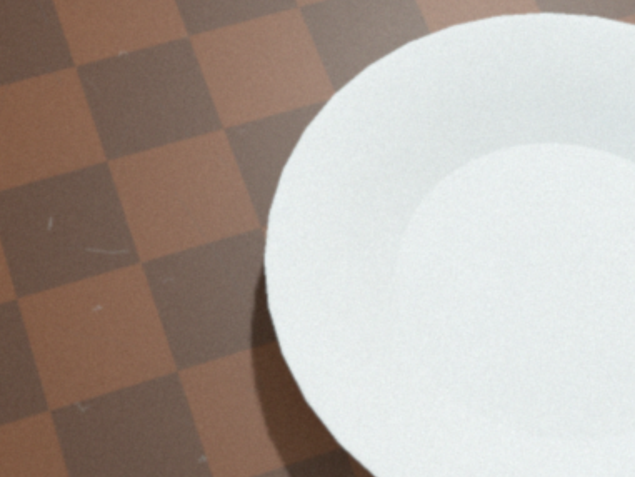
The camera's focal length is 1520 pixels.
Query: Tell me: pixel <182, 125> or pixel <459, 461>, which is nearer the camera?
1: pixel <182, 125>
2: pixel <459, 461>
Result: 2
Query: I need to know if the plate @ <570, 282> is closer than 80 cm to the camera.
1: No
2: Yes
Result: 2
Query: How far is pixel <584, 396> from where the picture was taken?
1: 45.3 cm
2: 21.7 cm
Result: 1
